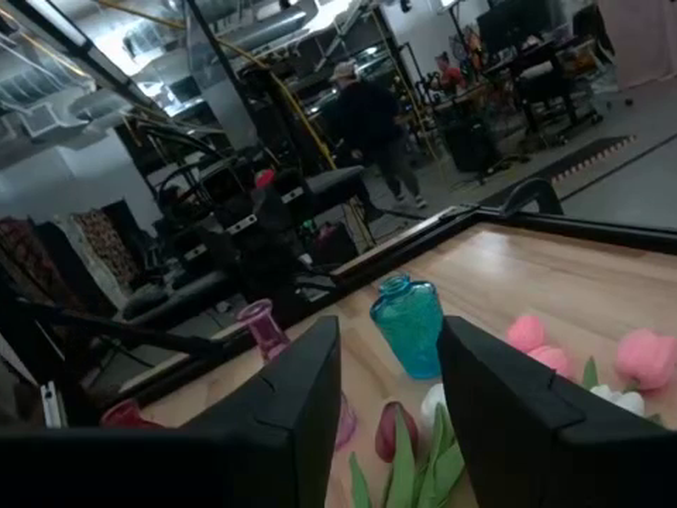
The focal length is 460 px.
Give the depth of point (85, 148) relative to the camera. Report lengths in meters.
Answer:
4.50 m.
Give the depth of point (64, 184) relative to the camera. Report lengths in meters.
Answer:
4.45 m.
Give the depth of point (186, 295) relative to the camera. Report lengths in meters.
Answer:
1.09 m.
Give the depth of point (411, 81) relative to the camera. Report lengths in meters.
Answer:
4.95 m.
